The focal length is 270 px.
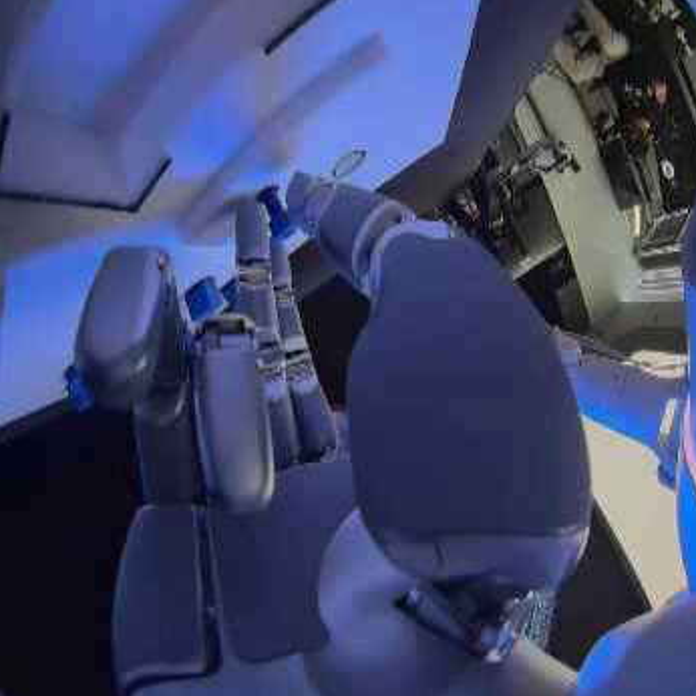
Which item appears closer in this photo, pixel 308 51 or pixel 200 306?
pixel 308 51

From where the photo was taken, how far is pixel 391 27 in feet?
0.219

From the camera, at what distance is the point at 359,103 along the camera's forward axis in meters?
0.097

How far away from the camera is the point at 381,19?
6.2cm

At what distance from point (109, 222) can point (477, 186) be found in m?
0.625

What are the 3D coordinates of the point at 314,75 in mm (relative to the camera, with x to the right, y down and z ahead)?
(-11, -73, 72)

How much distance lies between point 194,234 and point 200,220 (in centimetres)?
1.0

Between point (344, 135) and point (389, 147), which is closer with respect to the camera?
point (344, 135)

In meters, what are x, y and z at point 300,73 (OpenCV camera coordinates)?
(-0.015, -0.070, 0.068)

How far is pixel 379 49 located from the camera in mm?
75

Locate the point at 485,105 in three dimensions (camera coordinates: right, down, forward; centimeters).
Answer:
(12.5, -16.8, 18.1)

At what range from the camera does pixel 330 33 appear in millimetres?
59

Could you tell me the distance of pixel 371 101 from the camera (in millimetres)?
101

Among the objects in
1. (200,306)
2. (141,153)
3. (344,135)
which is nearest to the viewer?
(141,153)

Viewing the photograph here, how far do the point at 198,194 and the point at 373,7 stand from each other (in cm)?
8.9

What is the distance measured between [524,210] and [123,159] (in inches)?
62.47

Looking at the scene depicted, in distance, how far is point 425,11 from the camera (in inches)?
2.54

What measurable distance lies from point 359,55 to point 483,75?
4.85 inches

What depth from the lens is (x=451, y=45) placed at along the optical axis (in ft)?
0.293

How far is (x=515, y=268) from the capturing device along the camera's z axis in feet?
4.040

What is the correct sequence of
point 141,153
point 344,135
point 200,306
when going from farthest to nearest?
point 200,306 → point 344,135 → point 141,153

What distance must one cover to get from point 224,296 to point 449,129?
0.734 ft
